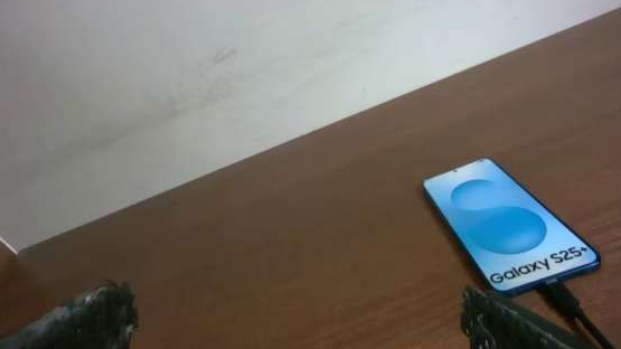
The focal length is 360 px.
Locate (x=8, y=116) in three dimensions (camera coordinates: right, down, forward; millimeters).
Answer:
(-483, -92, 570)

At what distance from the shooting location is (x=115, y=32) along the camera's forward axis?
0.532 meters

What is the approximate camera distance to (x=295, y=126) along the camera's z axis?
2.063ft

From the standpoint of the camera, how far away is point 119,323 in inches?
3.51

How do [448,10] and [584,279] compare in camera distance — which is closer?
[584,279]

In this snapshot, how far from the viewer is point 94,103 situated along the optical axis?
57.4 cm

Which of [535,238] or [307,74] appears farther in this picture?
[307,74]

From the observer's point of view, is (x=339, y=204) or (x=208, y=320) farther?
(x=339, y=204)

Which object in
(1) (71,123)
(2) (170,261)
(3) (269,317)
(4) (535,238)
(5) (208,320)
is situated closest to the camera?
(4) (535,238)

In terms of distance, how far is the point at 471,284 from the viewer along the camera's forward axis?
0.911ft

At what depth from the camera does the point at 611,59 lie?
0.473 m

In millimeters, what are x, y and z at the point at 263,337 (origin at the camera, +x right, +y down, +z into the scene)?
(-40, 140, 309)

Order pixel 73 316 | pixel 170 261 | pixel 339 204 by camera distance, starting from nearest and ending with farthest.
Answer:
pixel 73 316, pixel 339 204, pixel 170 261

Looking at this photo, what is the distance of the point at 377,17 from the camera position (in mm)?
561

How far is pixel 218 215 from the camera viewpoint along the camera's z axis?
51.2 centimetres

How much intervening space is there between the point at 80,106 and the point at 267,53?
0.314 meters

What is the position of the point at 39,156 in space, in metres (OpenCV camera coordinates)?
(-0.457, -0.031, 0.603)

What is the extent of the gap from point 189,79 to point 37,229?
416 mm

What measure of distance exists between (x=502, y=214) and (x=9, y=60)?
0.688 meters

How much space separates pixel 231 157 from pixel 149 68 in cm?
19.1

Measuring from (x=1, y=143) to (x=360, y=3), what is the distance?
0.622 meters

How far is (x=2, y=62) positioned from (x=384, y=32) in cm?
58.1

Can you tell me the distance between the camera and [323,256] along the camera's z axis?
0.364 m
